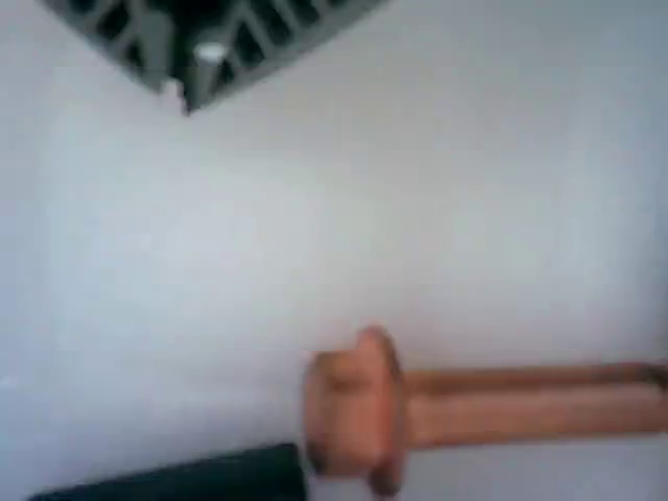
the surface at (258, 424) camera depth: 137 millimetres
